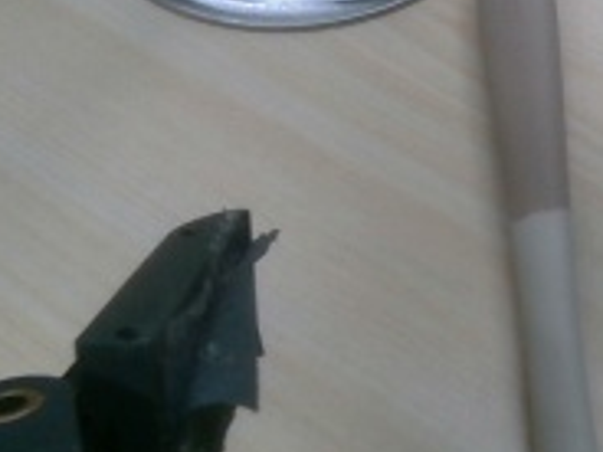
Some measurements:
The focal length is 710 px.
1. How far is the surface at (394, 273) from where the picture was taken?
About 18.4 cm
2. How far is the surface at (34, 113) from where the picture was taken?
About 22.3 cm
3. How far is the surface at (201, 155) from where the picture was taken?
About 20.8 cm
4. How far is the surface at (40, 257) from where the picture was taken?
About 19.9 cm
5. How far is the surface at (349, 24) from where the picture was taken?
About 22.5 cm
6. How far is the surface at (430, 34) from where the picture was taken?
About 22.0 cm
